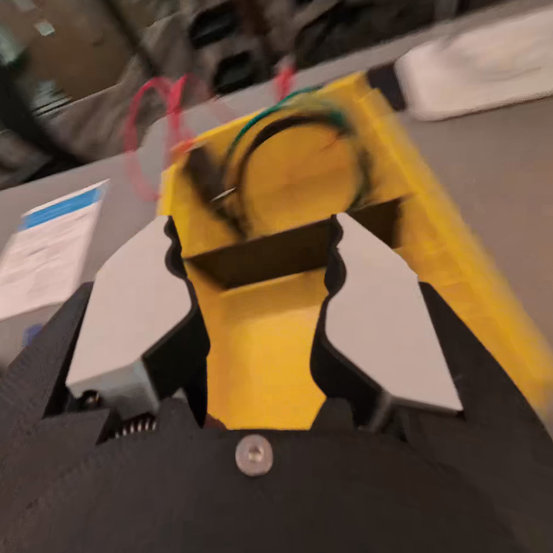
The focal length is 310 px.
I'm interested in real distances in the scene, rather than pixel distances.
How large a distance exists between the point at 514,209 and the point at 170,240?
0.31 metres

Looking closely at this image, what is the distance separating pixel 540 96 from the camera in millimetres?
331

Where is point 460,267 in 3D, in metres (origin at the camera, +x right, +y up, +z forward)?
(0.107, 0.007, 0.189)

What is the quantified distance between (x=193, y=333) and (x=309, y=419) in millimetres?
208

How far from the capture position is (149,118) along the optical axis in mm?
2122

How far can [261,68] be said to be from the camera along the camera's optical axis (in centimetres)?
196.6

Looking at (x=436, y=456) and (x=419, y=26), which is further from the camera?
(x=419, y=26)

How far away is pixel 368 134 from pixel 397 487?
0.29 metres

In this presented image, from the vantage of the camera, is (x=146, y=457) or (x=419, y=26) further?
(x=419, y=26)

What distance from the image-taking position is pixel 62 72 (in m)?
2.48

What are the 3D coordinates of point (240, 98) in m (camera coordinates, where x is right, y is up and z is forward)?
(-0.067, 0.326, 0.520)

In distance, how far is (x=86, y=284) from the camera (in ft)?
0.28

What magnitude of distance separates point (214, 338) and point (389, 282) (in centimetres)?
25.0

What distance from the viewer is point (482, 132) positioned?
333 mm

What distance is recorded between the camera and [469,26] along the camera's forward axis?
0.42m

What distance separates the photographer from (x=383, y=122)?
25.5 cm

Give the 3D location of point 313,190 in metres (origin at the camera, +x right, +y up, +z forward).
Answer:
(0.043, 0.107, 0.363)

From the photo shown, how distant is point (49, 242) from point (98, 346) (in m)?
0.65

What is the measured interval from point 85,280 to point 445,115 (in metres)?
0.56

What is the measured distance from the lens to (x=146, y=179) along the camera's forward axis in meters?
0.49
